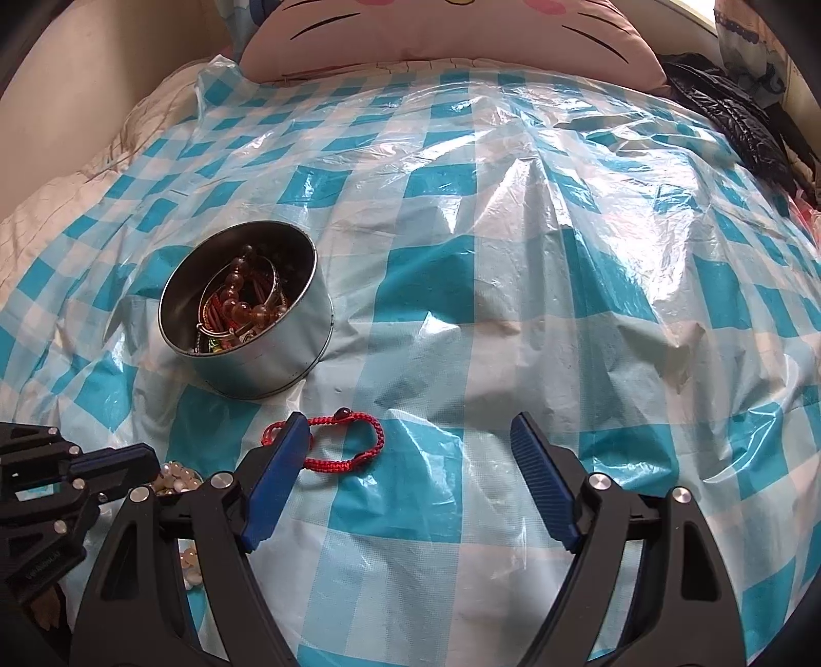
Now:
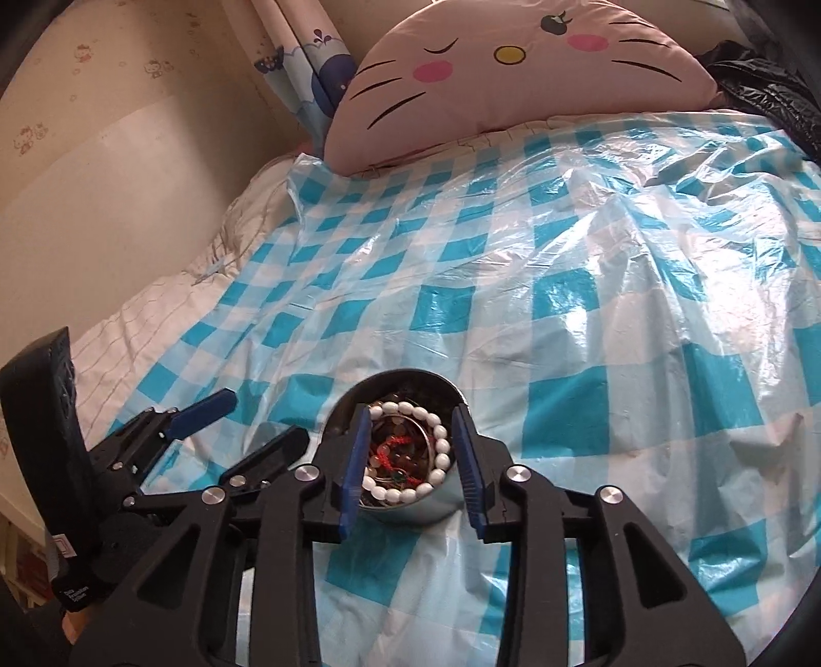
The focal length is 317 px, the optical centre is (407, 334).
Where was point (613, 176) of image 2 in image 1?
[524, 111]
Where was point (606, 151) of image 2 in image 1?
[524, 93]
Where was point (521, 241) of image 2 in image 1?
[410, 141]
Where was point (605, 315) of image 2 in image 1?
[481, 198]
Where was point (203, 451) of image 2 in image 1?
[69, 345]
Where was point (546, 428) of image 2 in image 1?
[403, 291]
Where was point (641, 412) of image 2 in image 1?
[511, 283]
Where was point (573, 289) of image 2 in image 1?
[452, 178]
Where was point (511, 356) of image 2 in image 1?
[375, 226]
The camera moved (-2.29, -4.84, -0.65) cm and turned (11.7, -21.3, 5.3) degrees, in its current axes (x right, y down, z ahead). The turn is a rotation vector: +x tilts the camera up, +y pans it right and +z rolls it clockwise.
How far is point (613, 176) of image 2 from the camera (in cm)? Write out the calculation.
Same point in image 1: (524, 111)
Lens distortion: too large to triangulate
Depth by eye ≈ 34.0 cm
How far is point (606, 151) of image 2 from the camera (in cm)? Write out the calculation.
Same point in image 1: (524, 93)
Lens distortion: too large to triangulate
Depth by eye ≈ 39.9 cm
